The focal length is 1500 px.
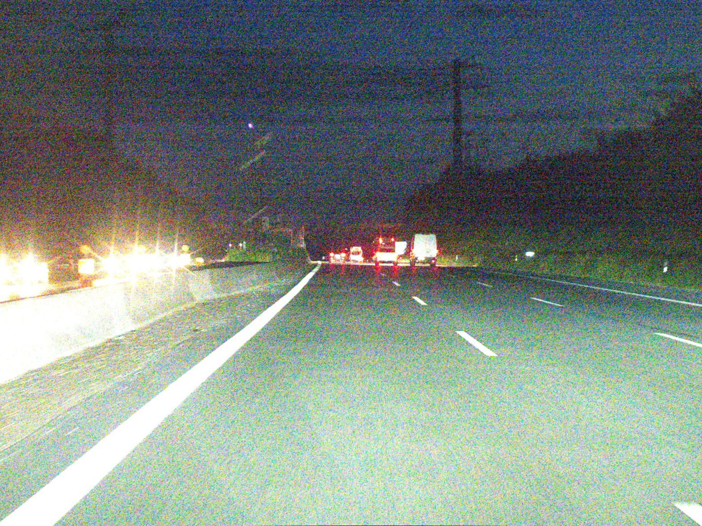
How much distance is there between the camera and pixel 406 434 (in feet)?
38.5

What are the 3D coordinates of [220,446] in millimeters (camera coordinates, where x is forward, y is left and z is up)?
(11188, 971, -1358)

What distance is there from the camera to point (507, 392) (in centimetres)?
1538

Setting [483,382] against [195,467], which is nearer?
[195,467]

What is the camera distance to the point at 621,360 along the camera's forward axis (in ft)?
65.1

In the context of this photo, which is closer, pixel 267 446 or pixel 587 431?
pixel 267 446

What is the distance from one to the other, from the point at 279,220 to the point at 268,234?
4269 mm

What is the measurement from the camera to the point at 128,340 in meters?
23.1

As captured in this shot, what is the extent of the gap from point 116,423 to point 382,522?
4.75m

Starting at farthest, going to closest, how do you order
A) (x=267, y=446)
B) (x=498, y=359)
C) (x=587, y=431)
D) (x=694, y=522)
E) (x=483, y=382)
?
1. (x=498, y=359)
2. (x=483, y=382)
3. (x=587, y=431)
4. (x=267, y=446)
5. (x=694, y=522)

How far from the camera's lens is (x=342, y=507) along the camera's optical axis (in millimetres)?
8648

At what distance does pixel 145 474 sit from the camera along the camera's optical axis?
9832 millimetres

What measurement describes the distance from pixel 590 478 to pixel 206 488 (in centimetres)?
250

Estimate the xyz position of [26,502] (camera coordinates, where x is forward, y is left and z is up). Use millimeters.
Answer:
(8720, 1872, -1378)

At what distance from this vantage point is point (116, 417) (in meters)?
12.8

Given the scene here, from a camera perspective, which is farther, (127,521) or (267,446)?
(267,446)

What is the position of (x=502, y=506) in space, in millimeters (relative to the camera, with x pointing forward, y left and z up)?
(8766, -881, -1409)

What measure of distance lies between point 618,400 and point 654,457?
400 centimetres

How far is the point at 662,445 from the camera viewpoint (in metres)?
11.4

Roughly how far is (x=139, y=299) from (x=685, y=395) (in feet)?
44.6

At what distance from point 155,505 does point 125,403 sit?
5355 millimetres

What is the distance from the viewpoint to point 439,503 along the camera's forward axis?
8.75 m

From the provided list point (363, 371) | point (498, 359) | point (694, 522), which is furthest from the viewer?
point (498, 359)
